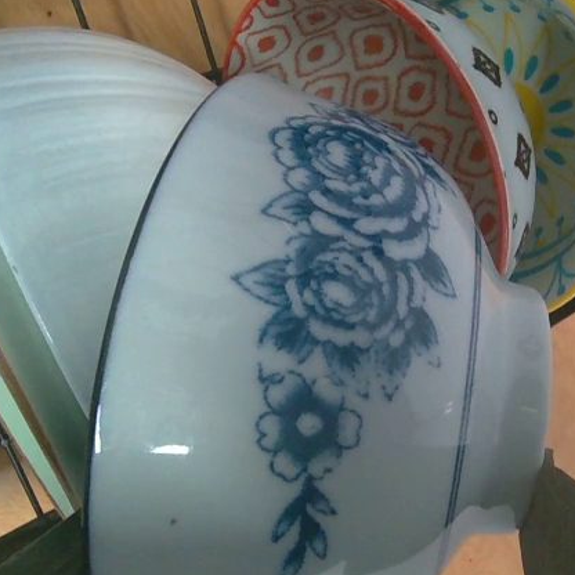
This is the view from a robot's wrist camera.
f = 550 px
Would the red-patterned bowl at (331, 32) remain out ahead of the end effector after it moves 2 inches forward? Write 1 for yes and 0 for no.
1
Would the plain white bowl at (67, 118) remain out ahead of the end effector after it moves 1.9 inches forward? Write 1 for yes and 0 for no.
0
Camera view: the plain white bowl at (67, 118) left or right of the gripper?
Left.
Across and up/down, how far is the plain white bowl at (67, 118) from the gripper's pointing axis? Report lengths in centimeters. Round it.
Left 4 centimeters; up 6 centimeters.
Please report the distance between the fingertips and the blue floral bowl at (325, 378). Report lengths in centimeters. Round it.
Around 4 centimeters.
